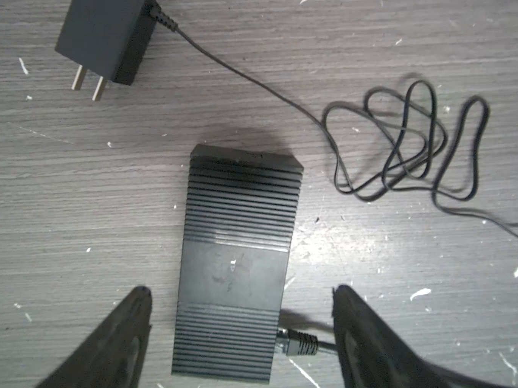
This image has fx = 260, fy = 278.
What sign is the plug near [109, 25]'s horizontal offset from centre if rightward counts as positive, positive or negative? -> negative
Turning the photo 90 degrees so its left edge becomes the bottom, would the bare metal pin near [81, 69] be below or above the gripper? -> below
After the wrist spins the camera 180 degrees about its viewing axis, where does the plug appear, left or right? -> right
